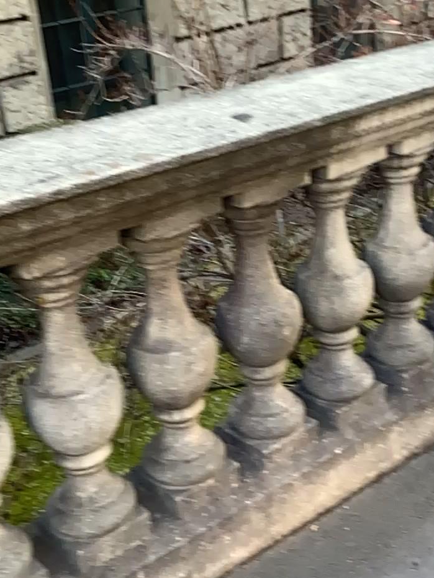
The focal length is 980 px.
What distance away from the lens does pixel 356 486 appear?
8.27ft

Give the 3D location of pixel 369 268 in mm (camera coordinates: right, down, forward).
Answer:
(402, -55, 2574)

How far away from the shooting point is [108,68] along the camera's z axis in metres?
3.46

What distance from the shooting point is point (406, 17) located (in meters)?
2.93

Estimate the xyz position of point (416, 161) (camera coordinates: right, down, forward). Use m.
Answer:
(0.52, -0.33, 2.54)

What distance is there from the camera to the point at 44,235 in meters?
1.72

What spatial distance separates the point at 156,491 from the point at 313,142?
828 mm

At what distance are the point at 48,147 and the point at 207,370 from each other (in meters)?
0.66

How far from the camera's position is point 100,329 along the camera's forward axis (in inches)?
86.1

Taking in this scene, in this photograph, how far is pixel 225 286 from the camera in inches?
88.6

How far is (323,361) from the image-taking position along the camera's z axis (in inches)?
99.7

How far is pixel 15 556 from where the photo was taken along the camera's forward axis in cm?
196

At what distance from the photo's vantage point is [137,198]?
5.96 feet

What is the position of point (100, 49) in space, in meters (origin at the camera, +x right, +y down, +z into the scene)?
(-0.41, -0.84, 3.43)
